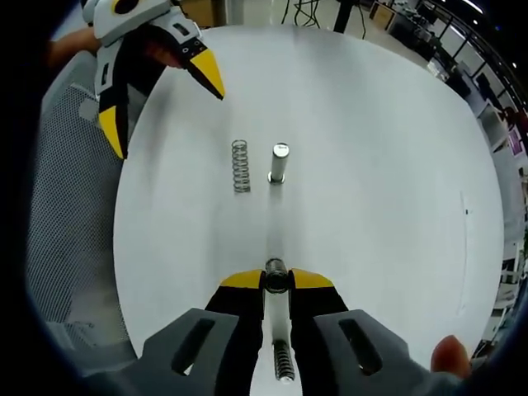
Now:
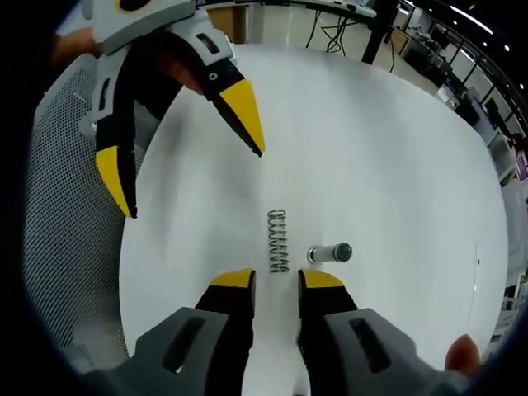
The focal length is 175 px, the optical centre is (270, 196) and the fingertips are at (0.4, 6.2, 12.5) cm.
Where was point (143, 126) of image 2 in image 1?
[134, 103]
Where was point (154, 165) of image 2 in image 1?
[144, 132]
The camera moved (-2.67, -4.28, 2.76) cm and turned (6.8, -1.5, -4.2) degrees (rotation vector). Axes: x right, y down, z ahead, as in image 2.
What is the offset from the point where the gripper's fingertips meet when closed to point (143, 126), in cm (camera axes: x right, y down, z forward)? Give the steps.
Match in image 1: (134, 103)
Lens distortion: too large to triangulate
Depth ≈ 17.7 cm
Right of the camera ≈ -17.0 cm
Down from the camera ≈ -9.4 cm
Offset = (right, down, depth) - fingertips = (-17.0, -9.4, 17.7) - (0.4, 6.2, 12.5) = (-17.4, -15.6, 5.2) cm
Between the fingers? no
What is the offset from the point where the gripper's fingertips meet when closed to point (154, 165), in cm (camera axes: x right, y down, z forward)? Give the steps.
Match in image 1: (144, 132)
Lens distortion: too large to triangulate
Depth ≈ 16.9 cm
Right of the camera ≈ -13.4 cm
Down from the camera ≈ -3.6 cm
Offset = (right, down, depth) - fingertips = (-13.4, -3.6, 16.9) - (0.4, 6.2, 12.5) = (-13.8, -9.8, 4.4) cm
Between the fingers? no
